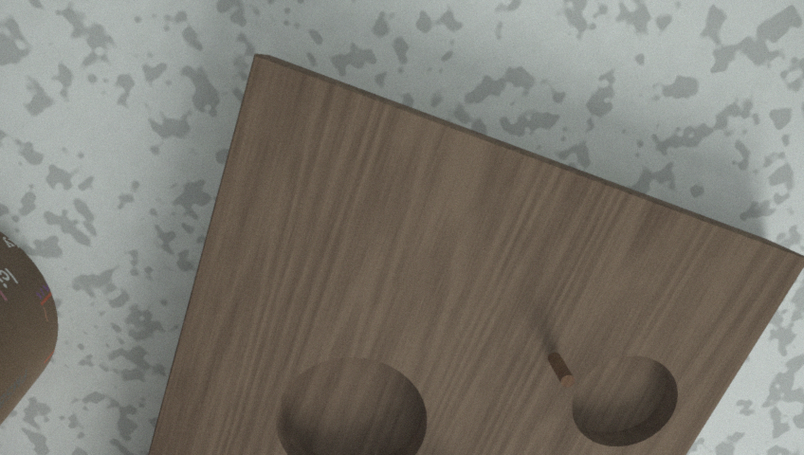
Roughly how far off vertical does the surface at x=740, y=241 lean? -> ~90 degrees
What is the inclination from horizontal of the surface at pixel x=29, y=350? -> ~83 degrees
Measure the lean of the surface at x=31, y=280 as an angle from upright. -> ~8 degrees
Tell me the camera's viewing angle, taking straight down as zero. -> ~18 degrees
